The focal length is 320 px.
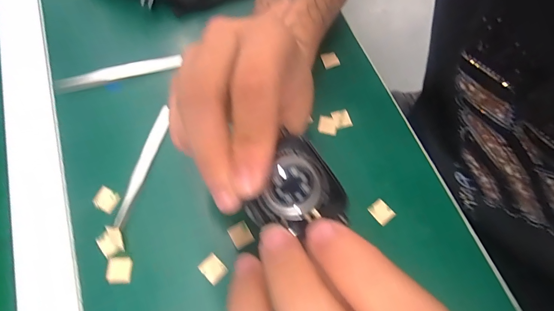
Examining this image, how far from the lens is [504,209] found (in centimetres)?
25.3

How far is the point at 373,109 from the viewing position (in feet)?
0.99

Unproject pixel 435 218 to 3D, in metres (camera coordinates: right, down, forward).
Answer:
(0.129, 0.051, 0.262)

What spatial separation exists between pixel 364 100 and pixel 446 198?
112 millimetres

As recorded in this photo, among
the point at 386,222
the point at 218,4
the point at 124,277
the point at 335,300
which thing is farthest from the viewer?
the point at 218,4

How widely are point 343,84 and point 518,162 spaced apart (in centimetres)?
15.5

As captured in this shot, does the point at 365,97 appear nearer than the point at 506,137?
No

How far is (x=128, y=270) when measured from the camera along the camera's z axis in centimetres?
23.9

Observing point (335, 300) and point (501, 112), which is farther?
point (501, 112)

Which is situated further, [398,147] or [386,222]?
[398,147]

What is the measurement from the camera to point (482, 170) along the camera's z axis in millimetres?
271

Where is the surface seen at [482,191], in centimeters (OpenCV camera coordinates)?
(17.5, 3.1, 27.4)

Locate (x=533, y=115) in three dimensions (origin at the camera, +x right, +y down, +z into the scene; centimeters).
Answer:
(16.9, -2.6, 21.1)

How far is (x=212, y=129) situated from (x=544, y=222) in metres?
0.24

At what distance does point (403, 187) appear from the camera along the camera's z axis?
27.0 centimetres

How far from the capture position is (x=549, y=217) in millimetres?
218

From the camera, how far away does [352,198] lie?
10.57 inches

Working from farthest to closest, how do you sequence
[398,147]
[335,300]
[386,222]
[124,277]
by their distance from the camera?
1. [398,147]
2. [386,222]
3. [124,277]
4. [335,300]

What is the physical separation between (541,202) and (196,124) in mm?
241

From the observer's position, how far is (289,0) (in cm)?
24.8

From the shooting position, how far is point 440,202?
26.6cm

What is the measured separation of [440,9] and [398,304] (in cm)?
26.6

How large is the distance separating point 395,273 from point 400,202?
0.19m
